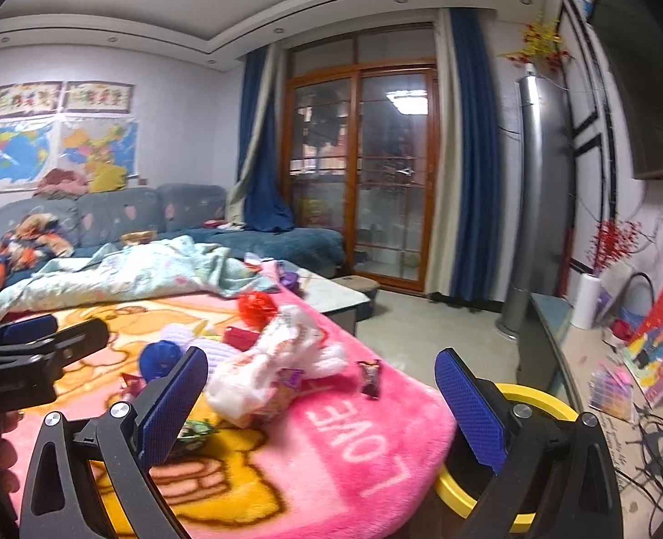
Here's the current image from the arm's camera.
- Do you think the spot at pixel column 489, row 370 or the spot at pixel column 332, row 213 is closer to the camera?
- The spot at pixel column 489, row 370.
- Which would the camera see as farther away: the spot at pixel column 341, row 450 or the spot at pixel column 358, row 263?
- The spot at pixel column 358, row 263.
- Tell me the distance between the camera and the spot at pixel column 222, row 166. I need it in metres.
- 3.24 meters.
